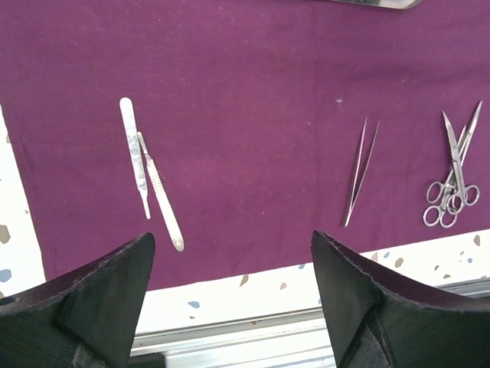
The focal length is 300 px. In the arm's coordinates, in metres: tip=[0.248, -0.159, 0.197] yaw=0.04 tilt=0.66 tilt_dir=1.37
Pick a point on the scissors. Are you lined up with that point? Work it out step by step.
Scissors: at (453, 201)
Where the gripper would land if lowered straight down: (209, 175)
Error right in the image ≈ 0.323 m
Error up in the image ≈ -0.044 m
Image right, in the arm's axes = (cos(yaw), sin(yaw)) = (cos(0.04), sin(0.04)) = (0.999, 0.040)
Image up, in the arm's axes = (-sin(yaw), cos(yaw)) = (-0.040, 0.999)
Move = error right × image right + error up × image up = 0.323 × (0.999, 0.040) + (-0.044) × (-0.040, 0.999) = (0.324, -0.031) m
Target = tip + move = (0.248, -0.159) + (0.324, -0.031) = (0.572, -0.190) m
Length of the move = √(0.324² + (-0.031)²) = 0.325 m
Lined up (within 0.02 m)? 0.325 ≥ 0.02, so no
